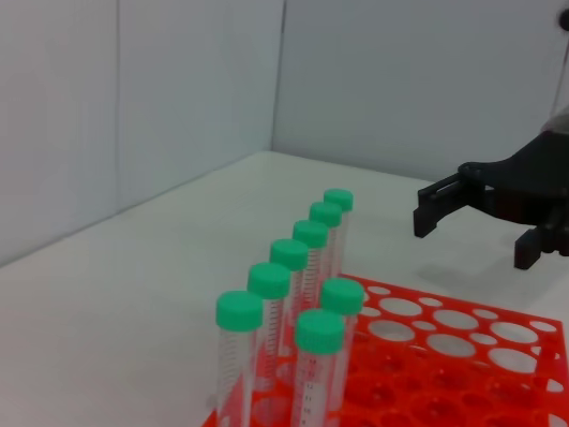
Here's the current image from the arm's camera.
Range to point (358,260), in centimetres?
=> It's roughly 64 centimetres from the lens.
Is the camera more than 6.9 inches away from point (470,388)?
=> yes
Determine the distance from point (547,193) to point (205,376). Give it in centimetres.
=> They're about 27 centimetres apart.
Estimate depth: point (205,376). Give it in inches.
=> It's 17 inches away.
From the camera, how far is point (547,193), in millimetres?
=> 473 millimetres.
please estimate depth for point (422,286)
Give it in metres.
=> That's 0.60 metres.
